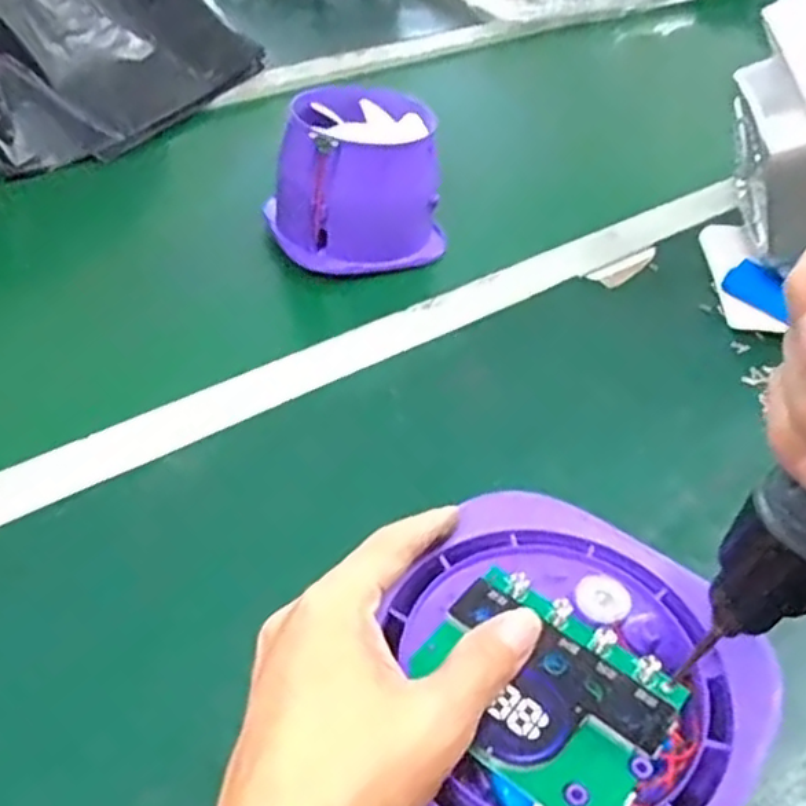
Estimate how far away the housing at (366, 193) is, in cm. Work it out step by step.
Edges: (355, 86), (355, 276)
True size ≈ 15.4 cm
Apparent size = 276 − 86 = 190 px
Focal length ≈ 820 px
Distance = focal length × true size ÷ apparent size = 820 × 15.4 ÷ 190 = 66.5 cm
